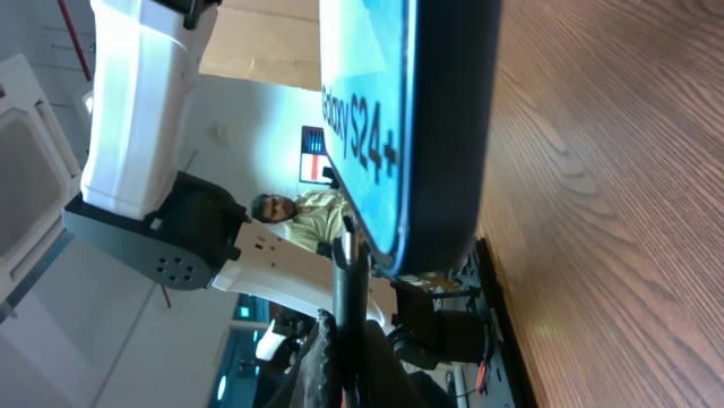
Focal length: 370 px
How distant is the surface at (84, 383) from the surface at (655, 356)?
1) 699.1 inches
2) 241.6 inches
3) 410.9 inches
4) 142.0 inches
4
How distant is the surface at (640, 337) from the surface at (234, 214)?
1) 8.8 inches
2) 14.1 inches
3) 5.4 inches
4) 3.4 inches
2
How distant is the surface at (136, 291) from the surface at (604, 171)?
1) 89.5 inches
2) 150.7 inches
2
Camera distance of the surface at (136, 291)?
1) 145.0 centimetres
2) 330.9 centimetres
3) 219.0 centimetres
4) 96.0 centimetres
2
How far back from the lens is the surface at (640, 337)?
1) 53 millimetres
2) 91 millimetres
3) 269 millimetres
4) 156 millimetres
3
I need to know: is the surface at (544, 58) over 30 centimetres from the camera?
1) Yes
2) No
1
